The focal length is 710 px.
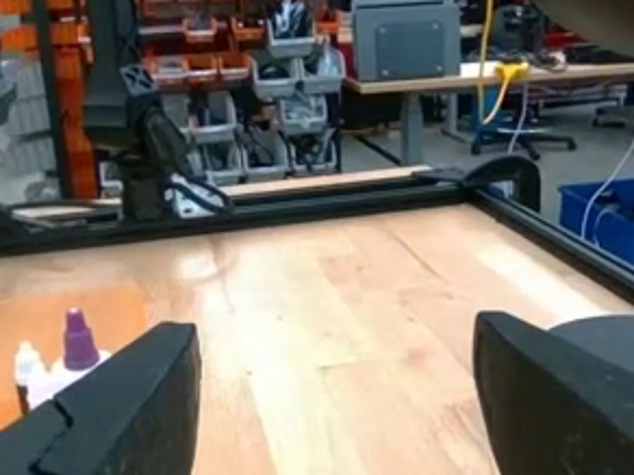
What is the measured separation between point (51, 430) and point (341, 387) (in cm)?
40.3

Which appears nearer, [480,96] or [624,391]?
[624,391]

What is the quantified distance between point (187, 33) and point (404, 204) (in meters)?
1.593

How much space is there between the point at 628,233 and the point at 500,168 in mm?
2046

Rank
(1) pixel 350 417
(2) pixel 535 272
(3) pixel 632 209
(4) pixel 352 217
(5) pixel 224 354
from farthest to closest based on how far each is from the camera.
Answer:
(3) pixel 632 209
(4) pixel 352 217
(2) pixel 535 272
(5) pixel 224 354
(1) pixel 350 417

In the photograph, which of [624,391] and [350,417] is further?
[350,417]

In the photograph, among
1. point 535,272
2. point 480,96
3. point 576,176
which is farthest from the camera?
point 576,176

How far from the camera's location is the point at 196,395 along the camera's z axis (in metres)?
0.097

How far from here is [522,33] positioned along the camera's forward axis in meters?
2.767

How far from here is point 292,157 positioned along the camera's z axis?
2.429 meters

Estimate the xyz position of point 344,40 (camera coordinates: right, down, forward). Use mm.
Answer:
(89, -682, 2420)

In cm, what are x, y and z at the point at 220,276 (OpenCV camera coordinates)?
(-9.0, 3.6, 64.5)

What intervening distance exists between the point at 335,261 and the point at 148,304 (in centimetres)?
18.0

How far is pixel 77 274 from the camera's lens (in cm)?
66.7

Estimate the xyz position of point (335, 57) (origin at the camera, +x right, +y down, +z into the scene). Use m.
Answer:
(0.056, -0.590, 2.296)

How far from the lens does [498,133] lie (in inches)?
140.85

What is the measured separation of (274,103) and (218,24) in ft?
1.015

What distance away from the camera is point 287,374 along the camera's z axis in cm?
47.5

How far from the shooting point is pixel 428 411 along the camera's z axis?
0.428 metres

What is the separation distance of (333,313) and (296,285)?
7.0 cm

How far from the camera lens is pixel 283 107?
231.0 cm

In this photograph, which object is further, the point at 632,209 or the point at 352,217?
the point at 632,209

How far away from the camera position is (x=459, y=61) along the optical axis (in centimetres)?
239.5
